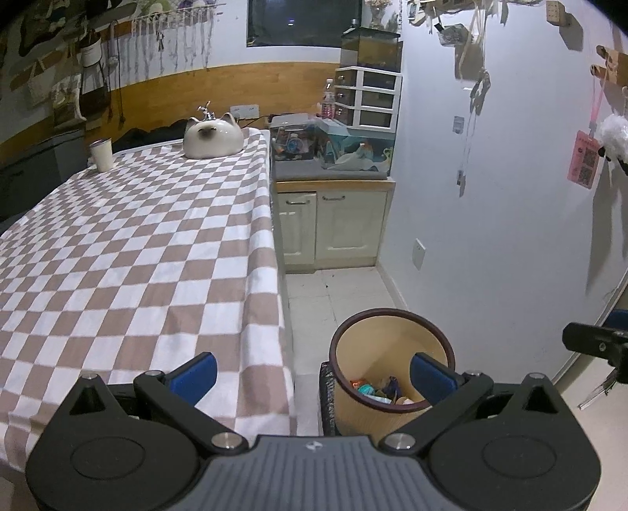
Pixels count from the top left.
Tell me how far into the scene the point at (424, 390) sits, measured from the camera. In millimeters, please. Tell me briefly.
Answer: Close to 121 mm.
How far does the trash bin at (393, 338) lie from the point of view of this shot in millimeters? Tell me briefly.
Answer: Depth: 662 mm.
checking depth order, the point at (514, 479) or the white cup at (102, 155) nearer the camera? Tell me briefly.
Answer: Looks like the point at (514, 479).
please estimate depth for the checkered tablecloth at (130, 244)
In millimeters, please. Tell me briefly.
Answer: Looks like 362 mm.
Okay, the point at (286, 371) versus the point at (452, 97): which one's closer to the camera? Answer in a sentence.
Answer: The closer one is the point at (286, 371).
